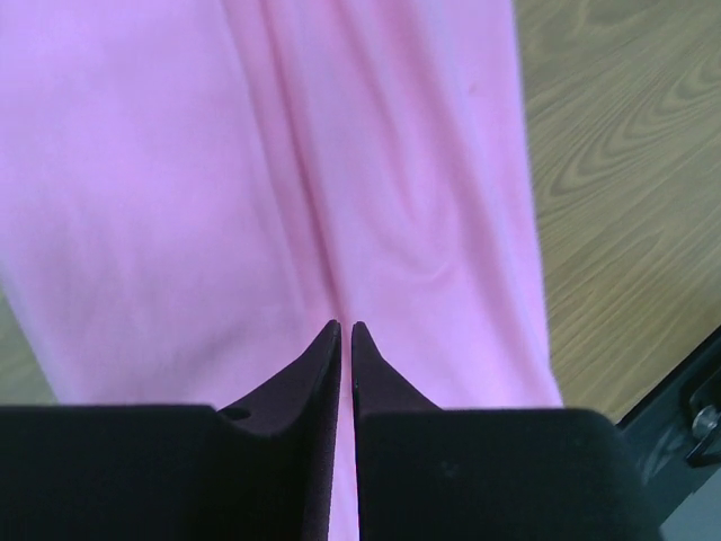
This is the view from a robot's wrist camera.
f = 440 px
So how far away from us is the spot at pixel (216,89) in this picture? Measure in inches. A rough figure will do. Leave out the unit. 6
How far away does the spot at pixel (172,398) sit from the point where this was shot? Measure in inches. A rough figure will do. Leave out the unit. 7
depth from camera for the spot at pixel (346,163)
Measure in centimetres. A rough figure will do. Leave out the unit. 18
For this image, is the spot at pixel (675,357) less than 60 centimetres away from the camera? yes
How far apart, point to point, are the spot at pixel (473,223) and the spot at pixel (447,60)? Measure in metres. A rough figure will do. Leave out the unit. 0.07
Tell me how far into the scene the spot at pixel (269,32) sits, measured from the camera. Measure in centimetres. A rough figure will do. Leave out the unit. 16
